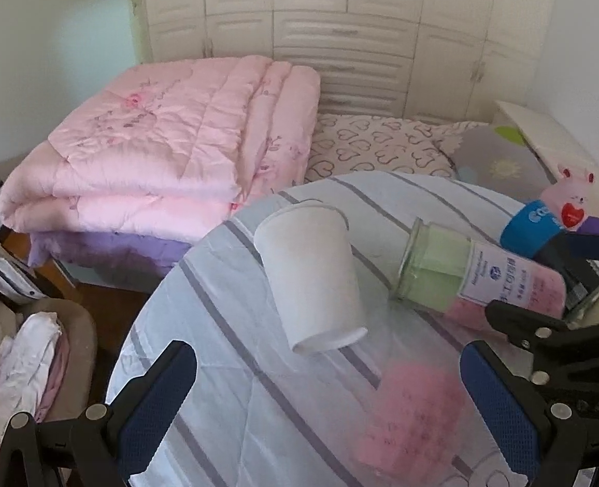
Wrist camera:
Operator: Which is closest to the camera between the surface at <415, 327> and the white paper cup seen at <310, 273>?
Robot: the white paper cup seen at <310, 273>
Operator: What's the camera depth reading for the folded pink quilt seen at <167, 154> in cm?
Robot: 69.0 cm
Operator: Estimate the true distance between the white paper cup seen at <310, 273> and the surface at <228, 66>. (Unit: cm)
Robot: 121.4 cm
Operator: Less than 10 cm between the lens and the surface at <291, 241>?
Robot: nope
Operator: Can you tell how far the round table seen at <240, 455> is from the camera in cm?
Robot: 16.6 cm
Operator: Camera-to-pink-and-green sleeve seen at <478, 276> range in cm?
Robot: 18.8 cm
